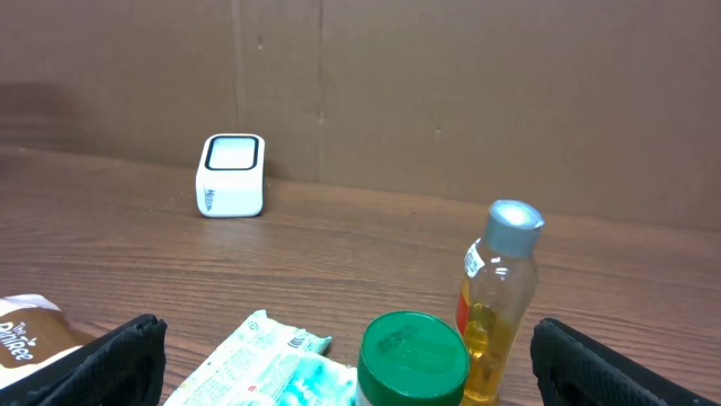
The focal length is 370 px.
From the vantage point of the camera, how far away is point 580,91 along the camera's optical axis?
0.517 meters

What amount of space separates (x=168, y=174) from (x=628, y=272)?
714 millimetres

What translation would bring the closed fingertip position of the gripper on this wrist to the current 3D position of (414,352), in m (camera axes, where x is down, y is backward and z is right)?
(0.053, -0.116, 0.033)

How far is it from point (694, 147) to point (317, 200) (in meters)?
0.557

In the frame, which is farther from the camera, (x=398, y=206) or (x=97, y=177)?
(x=97, y=177)

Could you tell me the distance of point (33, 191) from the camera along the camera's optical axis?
559mm

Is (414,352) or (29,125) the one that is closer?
(414,352)

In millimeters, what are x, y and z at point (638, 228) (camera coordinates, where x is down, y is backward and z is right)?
(42, -558, 433)

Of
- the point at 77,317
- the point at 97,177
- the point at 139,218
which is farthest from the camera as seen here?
the point at 97,177

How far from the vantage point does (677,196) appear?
550 mm

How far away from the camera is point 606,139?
0.536 meters

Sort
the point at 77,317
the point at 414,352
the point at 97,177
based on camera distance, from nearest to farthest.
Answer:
the point at 414,352 → the point at 77,317 → the point at 97,177

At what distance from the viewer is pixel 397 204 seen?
0.588m

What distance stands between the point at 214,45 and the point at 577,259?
24.47 inches

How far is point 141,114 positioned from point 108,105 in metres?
0.067

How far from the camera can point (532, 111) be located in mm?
539

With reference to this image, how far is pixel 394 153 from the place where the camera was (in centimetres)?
60.5

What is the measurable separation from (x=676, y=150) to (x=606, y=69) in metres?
0.162

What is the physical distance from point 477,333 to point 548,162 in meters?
0.430

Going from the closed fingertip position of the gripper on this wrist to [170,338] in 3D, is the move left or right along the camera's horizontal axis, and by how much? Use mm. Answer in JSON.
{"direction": "left", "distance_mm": 163}

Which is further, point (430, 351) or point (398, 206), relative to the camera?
point (398, 206)

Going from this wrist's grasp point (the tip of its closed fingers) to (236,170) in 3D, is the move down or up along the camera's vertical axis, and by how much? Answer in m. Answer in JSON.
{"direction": "up", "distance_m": 0.078}

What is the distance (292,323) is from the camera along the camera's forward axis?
34.2 cm

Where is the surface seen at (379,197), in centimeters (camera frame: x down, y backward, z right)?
(-0.6, -60.7, 3.6)

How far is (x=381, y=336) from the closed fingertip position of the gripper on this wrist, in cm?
13.6

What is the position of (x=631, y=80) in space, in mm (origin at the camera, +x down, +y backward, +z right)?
(-167, -500, 379)

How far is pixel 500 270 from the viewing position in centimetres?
21.7
